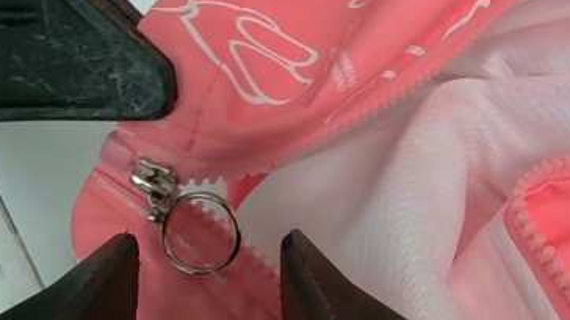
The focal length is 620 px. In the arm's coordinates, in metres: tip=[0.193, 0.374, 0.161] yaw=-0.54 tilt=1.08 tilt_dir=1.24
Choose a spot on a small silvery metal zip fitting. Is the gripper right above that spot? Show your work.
Small silvery metal zip fitting: at (155, 181)
Where the gripper would land: (215, 243)
Gap right in the image ≈ -0.009 m
Gap up in the image ≈ 0.013 m
Image right, in the arm's axes = (cos(yaw), sin(yaw)) = (cos(-0.54), sin(-0.54)) = (0.858, -0.514)
Image up, in the arm's axes = (-sin(yaw), cos(yaw)) = (0.514, 0.858)
Move = gap right · image right + gap up · image up = -0.009 · (0.858, -0.514) + 0.013 · (0.514, 0.858) = (-0.001, 0.016) m
Goal = tip + move = (0.193, 0.374) + (-0.001, 0.016) = (0.192, 0.390) m
Length of the move = √((-0.001)² + 0.016²) = 0.016 m
Lined up (within 0.02 m)? 0.016 < 0.02, so yes
